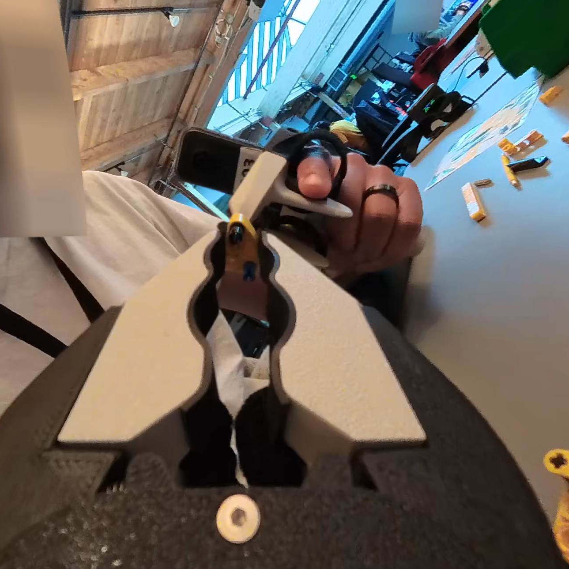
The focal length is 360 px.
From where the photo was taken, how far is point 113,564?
1.74 inches

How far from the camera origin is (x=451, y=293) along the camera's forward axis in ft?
0.879

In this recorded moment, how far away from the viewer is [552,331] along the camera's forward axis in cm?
17.6

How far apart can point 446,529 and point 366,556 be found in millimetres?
12

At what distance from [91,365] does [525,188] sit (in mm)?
325

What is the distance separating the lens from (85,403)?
0.219 ft

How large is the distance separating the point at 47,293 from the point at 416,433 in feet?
1.002

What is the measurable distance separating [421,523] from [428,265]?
0.997ft

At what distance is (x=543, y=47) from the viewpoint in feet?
1.311

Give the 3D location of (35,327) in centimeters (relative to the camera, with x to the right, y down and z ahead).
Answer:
(-18.8, 3.2, 24.9)

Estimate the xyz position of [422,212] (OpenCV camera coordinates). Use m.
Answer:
(0.089, -0.048, 0.244)

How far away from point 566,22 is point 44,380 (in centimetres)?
53.6

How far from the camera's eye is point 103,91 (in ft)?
11.695

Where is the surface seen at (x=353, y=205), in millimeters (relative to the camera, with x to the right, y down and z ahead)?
(42, -52, 232)

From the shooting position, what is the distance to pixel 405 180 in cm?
25.9

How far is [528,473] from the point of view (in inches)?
5.54

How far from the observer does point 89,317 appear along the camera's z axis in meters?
0.291
